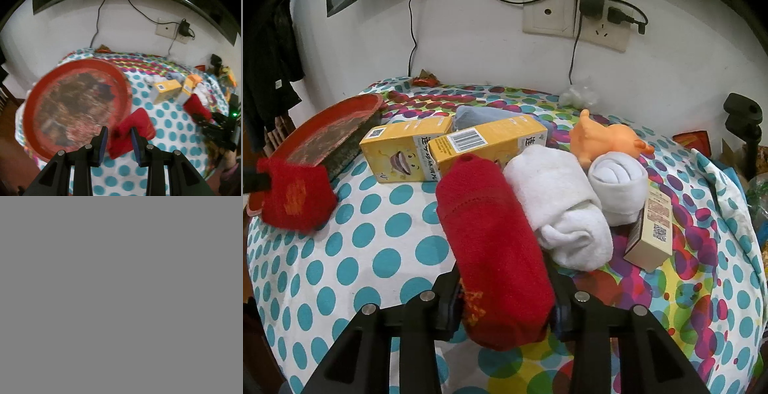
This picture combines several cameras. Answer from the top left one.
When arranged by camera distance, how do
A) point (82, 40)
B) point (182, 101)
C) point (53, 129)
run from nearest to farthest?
point (53, 129) → point (182, 101) → point (82, 40)

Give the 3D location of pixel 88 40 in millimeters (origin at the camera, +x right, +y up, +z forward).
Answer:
(-142, 292, 340)

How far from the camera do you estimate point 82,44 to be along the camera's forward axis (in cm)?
35.2

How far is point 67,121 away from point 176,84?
0.965ft

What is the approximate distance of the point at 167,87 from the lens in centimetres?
19.9

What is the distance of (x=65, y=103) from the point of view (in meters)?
0.224

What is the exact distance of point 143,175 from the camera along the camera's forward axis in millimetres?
138

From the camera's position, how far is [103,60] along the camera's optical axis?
27.1cm

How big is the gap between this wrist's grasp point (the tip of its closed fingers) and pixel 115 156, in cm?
5.0

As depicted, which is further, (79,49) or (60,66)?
(79,49)

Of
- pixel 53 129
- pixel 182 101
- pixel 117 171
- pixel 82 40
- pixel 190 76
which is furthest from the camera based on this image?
pixel 82 40

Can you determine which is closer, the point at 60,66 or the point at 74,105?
the point at 74,105

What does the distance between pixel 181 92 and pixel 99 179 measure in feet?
0.922

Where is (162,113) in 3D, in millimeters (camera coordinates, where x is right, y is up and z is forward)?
(110, -25, 216)

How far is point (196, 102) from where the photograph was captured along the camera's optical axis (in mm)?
181

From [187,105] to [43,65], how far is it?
0.783 m

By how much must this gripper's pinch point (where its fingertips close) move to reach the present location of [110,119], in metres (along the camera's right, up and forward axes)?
(-0.018, 0.000, 0.073)

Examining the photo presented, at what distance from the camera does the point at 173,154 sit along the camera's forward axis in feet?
0.205

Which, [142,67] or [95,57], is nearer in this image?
[142,67]

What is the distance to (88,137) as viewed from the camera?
0.178 m

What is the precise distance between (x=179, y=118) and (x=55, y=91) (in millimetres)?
379

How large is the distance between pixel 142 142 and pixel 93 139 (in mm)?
50

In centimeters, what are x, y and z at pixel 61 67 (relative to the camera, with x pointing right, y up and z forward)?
(-21.1, 13.5, 27.1)

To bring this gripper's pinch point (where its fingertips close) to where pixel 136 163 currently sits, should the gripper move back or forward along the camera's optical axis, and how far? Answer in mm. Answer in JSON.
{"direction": "forward", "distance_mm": 23}

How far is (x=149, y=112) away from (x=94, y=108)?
136 millimetres

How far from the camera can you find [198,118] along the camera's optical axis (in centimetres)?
18.1

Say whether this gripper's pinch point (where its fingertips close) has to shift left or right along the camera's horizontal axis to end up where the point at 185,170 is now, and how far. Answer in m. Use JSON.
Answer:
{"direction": "right", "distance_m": 0.054}
